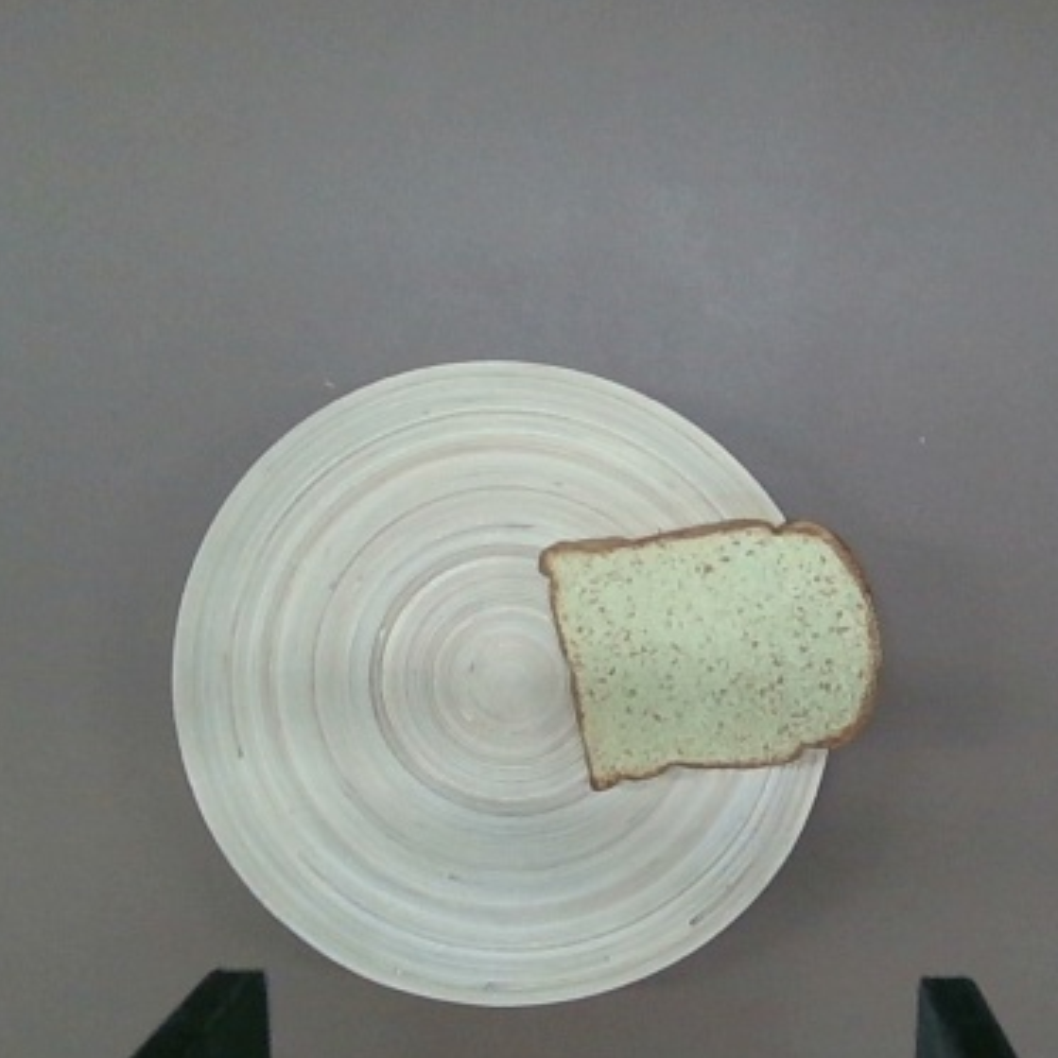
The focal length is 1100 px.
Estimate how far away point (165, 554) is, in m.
0.524
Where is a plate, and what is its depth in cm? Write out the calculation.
Location: (372, 716)
Edges: (431, 367), (546, 1003)
Apparent size = √((546 − 431)² + (1003 − 367)²) = 646 px
Physical size ≈ 29.7 cm
Depth = focal length × physical size / apparent size = 1100 × 29.7 / 646 = 50.6 cm
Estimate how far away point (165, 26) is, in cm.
49.1
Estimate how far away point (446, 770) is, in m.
0.529
